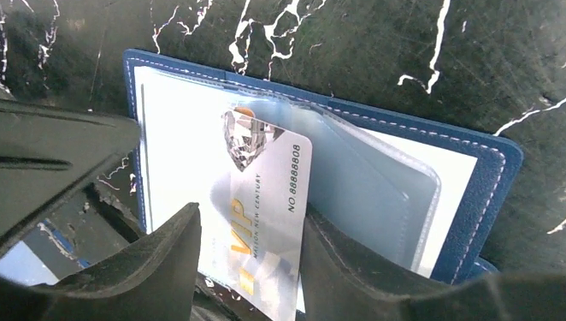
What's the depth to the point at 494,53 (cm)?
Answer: I'd estimate 10.5 cm.
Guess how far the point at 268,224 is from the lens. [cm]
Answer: It's 14.4 cm away.
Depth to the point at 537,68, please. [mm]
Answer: Looks like 102 mm.
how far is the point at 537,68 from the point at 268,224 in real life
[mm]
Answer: Estimated: 97 mm.
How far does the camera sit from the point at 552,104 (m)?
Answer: About 0.104 m from the camera.
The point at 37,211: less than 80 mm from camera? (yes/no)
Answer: no
